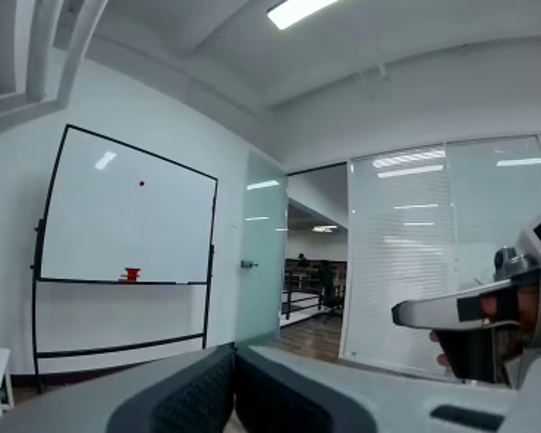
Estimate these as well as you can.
Distance from camera: which is greater, point 307,129 or point 113,311? -> point 307,129
In this picture, how far from the camera is point 197,314? Use m. Leave out the unit. -> 1.92
does point 408,74 sit closer to the lens than point 204,333 does -> no
Quick one: depth of point 288,148? Use m. Leave out the unit. -> 3.41
Estimate the distance from the camera to point 263,118. Use m. Leave out the unit. -> 3.28
